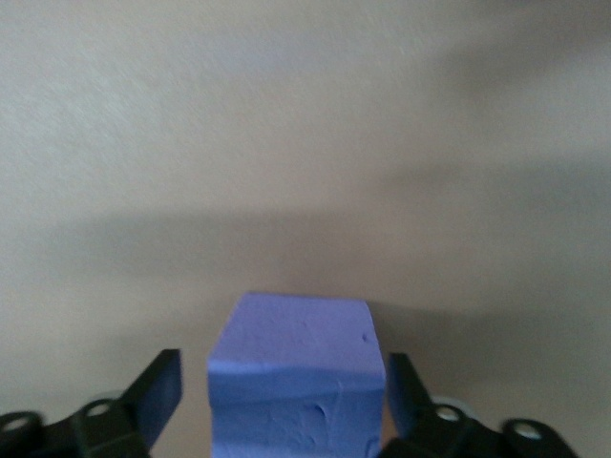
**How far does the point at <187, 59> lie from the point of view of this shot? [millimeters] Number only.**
154

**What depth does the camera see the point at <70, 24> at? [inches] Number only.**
6.1

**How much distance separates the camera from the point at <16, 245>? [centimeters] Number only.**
17.8

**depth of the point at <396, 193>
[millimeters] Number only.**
160

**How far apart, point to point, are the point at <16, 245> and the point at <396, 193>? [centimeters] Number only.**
18.2

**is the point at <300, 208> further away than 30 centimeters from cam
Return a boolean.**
false

